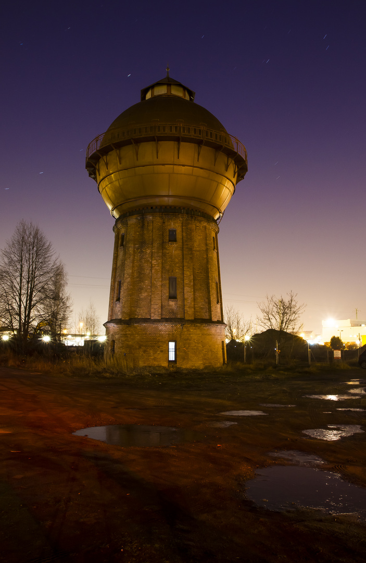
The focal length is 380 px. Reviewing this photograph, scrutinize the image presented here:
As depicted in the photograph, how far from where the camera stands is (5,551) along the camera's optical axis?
2.97 m

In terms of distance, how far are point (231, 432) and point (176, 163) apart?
58.4ft

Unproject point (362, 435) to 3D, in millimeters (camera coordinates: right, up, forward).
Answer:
(3390, -2912, 7176)

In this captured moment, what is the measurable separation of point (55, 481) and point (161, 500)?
1.34m

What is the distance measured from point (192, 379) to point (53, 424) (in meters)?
12.1

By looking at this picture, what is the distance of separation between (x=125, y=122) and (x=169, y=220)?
265 inches

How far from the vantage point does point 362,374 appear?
2397 cm

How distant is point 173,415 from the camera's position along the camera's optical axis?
29.8ft

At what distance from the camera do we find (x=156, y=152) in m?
21.9

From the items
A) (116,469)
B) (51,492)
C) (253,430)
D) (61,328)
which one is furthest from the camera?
(61,328)

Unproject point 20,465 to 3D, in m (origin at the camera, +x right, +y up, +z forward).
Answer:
(-2.13, -2.41, 4.96)

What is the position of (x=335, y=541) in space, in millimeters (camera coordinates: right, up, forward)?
(1298, -2213, 3227)

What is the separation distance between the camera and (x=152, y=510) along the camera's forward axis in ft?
12.3

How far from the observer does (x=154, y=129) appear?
21.8 metres

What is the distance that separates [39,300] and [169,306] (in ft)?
42.5

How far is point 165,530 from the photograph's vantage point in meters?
3.34

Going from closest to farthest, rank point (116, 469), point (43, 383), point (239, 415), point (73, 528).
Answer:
point (73, 528) → point (116, 469) → point (239, 415) → point (43, 383)

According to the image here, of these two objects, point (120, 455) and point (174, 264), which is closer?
point (120, 455)

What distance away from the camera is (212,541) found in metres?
3.17

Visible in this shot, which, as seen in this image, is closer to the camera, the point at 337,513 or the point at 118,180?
the point at 337,513

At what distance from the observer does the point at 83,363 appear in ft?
72.1

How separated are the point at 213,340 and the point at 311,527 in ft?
64.0
